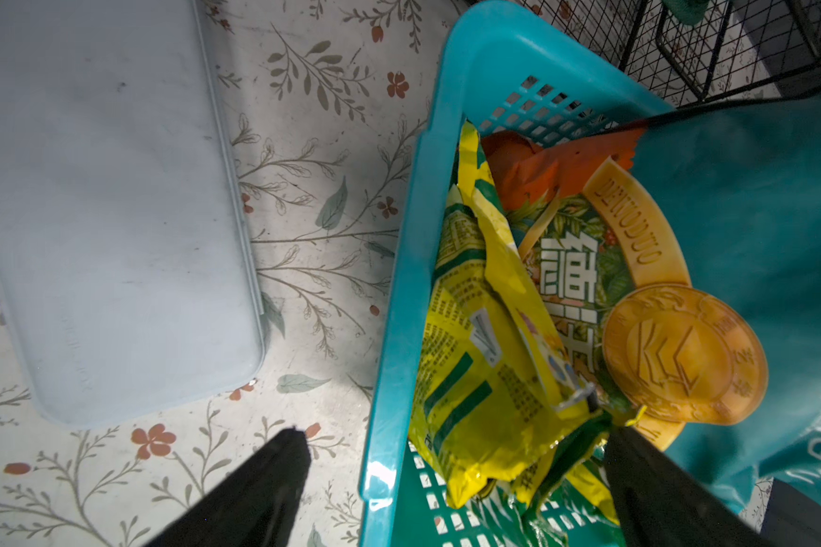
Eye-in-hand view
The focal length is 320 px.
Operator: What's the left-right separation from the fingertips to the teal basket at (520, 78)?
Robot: Right 1.4 inches.
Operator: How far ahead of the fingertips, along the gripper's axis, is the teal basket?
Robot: 4.8 inches.
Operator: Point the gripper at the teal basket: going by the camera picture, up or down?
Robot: Up.
